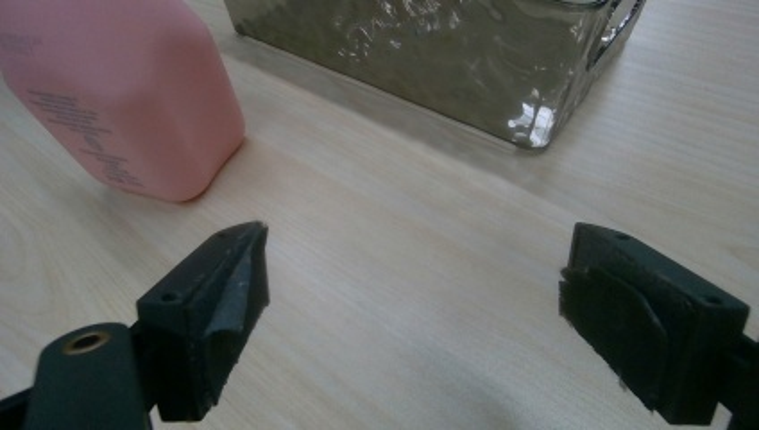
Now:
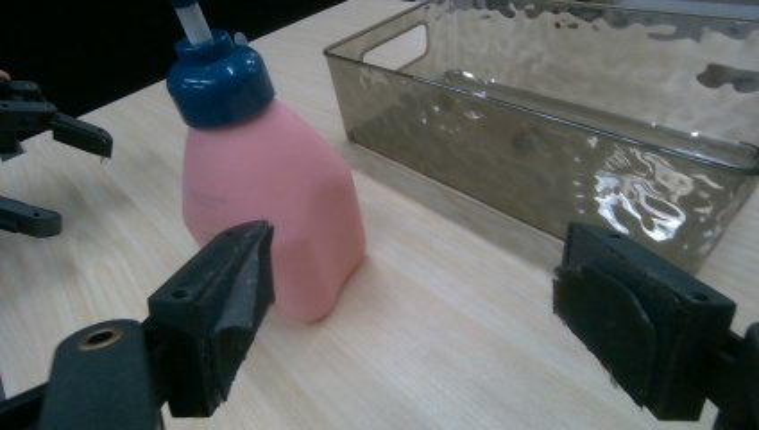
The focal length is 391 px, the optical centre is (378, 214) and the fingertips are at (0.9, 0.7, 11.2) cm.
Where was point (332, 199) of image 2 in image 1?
[184, 58]
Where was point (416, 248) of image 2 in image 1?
[300, 130]
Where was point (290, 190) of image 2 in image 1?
[125, 36]
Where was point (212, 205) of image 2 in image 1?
[24, 48]
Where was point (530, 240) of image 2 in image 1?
[413, 117]
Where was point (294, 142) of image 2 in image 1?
out of view
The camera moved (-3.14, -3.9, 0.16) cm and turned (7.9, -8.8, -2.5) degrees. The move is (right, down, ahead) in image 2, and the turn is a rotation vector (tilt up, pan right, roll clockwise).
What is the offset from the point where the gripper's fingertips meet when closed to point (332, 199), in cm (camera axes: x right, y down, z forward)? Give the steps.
In image 1: (184, 58)
Lens distortion: small
Corrected for the turn = (184, 58) rotated by (-7.9, 8.8, 2.5) degrees = (266, 119)
Disparity in y = 119 - 199 = -80 px
Pixels from centre = 119 - 214 = -95 px
Depth = (focal length * move down - pixels from centre * move ahead) / disparity = (391 * (-3.9) - (-95) * 0.16) / (-80) = (-1524.9 - (-15.2)) / (-80) = -1509.7 / (-80) = 18.9 cm
Right of the camera = (x - centre x) * depth / focal length = (332 - 378) * 18.9 / 391 = -2.2 cm
Down from the camera = (y - centre y) * depth / focal length = (199 - 214) * 18.9 / 391 = -0.7 cm
From the fingertips = (right, down, depth) - fingertips = (-2.2, -0.7, 18.9) - (0.9, 0.7, 11.2) = (-3.1, -1.4, 7.7) cm
Between the fingers? no
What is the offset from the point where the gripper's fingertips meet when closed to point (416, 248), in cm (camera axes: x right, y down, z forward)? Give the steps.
In image 1: (300, 130)
Lens distortion: small
Corrected for the turn = (300, 130) rotated by (-7.9, 8.8, 2.5) degrees = (364, 184)
Disparity in y = 184 - 248 = -64 px
Pixels from centre = 184 - 214 = -30 px
Depth = (focal length * move down - pixels from centre * move ahead) / disparity = (391 * (-3.9) - (-30) * 0.16) / (-64) = (-1524.9 - (-4.8)) / (-64) = -1520.1 / (-64) = 23.8 cm
Right of the camera = (x - centre x) * depth / focal length = (416 - 378) * 23.8 / 391 = 2.3 cm
Down from the camera = (y - centre y) * depth / focal length = (248 - 214) * 23.8 / 391 = 2.1 cm
From the fingertips = (right, down, depth) - fingertips = (2.3, 2.1, 23.8) - (0.9, 0.7, 11.2) = (1.4, 1.4, 12.6) cm
Between the fingers? no
